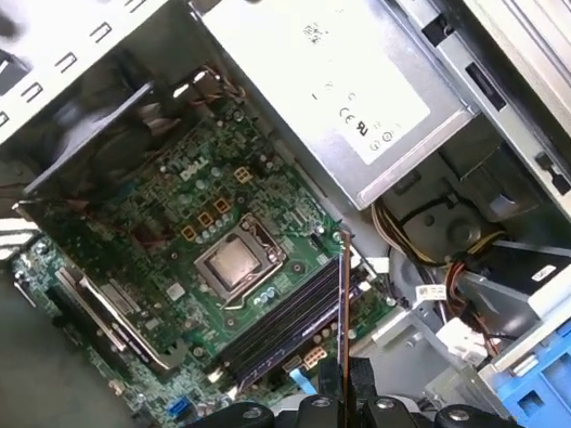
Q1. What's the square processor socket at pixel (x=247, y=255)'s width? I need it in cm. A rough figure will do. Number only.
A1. 7

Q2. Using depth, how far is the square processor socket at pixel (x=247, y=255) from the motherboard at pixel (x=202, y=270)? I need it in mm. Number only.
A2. 41

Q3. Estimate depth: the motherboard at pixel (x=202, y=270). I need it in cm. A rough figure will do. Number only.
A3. 37

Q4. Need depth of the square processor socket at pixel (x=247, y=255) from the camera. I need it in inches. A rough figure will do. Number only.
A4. 14

